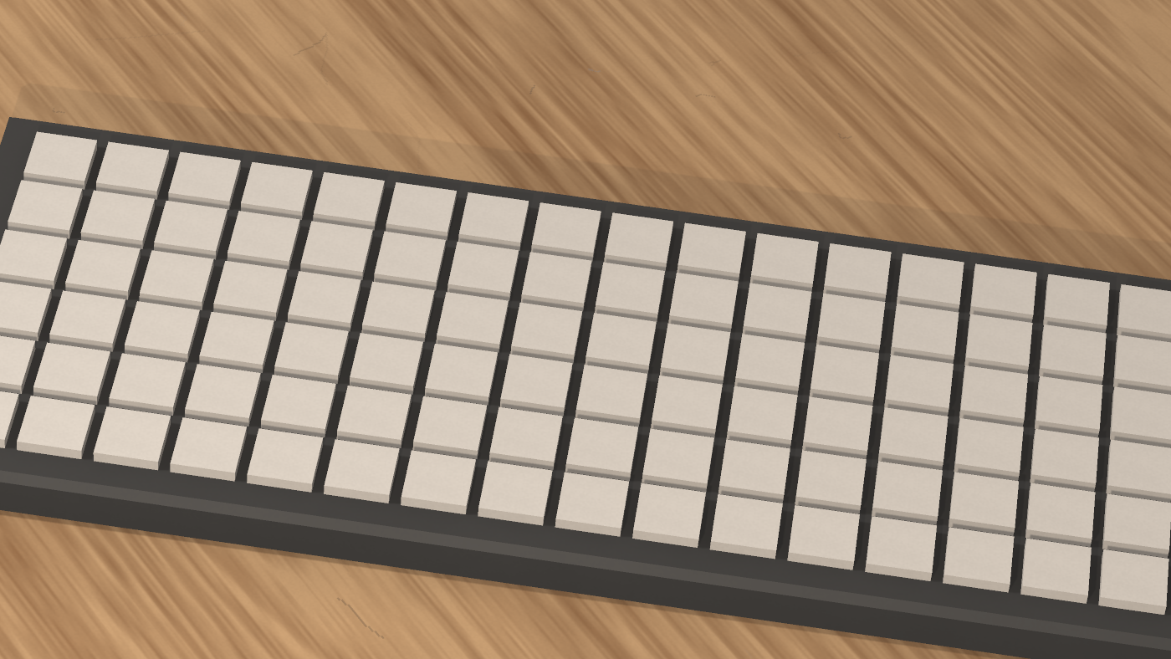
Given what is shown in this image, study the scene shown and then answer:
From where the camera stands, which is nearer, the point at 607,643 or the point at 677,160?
the point at 607,643

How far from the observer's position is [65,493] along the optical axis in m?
1.13

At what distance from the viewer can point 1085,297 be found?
119.5cm

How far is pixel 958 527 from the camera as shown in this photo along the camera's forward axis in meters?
1.14

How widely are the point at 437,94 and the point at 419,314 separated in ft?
0.34

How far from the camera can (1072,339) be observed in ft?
3.88

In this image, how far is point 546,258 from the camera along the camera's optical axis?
1191 mm

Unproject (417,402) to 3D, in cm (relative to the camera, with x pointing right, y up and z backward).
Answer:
(-4.2, -1.8, -115.5)

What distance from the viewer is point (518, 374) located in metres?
1.16

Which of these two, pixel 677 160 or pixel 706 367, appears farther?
pixel 677 160

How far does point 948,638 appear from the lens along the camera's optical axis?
1.12 metres

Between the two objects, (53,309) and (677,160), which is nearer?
(53,309)

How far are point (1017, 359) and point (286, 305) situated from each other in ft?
0.61

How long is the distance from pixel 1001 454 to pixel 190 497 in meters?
0.20

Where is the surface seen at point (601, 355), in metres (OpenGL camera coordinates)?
(0.004, -0.006, -1.167)

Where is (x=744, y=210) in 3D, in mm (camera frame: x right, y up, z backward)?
(42, 32, -1235)

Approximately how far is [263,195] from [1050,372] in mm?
208

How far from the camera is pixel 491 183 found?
1235mm

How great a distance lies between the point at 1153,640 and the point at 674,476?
4.86 inches

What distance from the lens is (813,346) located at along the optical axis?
1179mm

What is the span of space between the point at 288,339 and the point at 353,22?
0.14 metres
